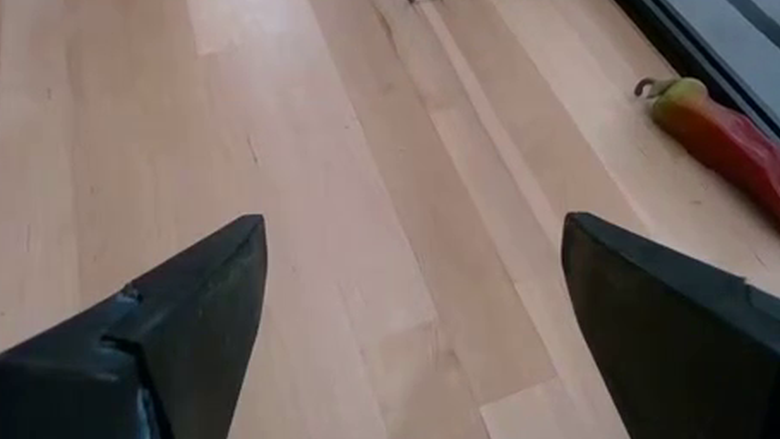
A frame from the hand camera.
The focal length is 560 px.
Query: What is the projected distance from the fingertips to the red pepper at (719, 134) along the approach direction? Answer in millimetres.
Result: About 233 mm.
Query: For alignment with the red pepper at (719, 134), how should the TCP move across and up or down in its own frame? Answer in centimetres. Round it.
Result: Right: 22 cm / down: 6 cm.
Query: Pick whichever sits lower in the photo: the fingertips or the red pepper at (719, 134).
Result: The fingertips.
